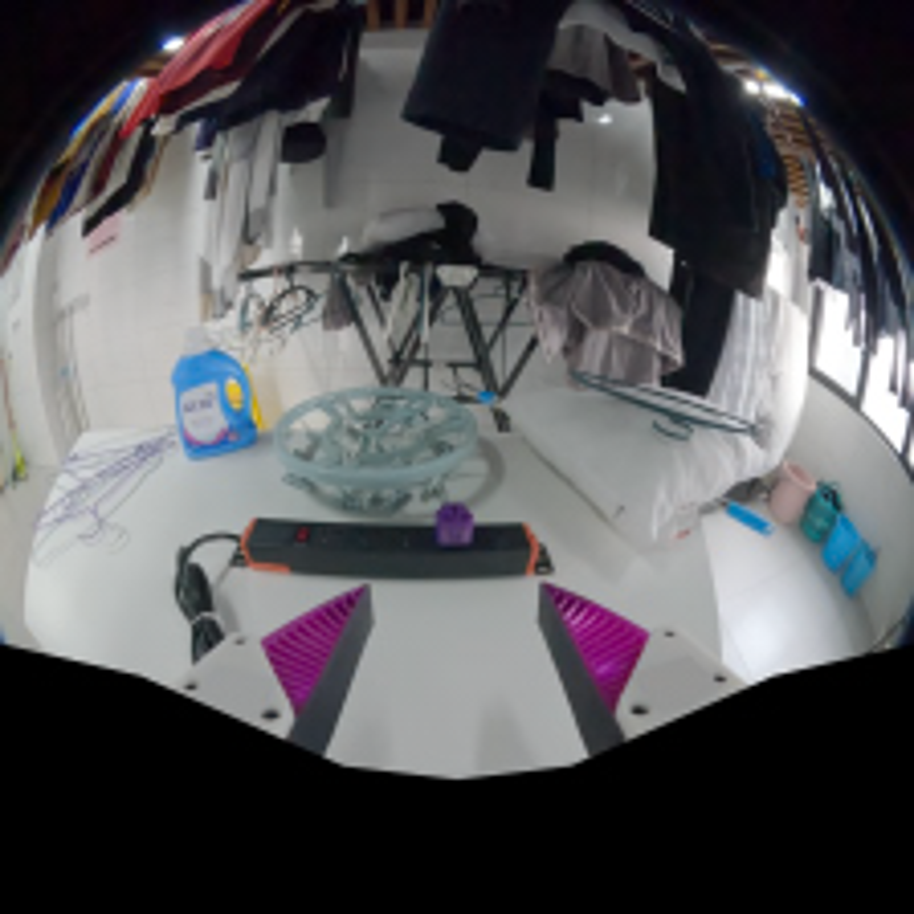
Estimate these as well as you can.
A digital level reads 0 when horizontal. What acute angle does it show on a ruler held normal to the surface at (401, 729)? 90 deg
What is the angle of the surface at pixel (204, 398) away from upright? 4 deg
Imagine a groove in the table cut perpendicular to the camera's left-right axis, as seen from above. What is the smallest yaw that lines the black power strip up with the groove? 81 deg
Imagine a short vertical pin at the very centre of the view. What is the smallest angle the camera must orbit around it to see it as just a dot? 60 deg
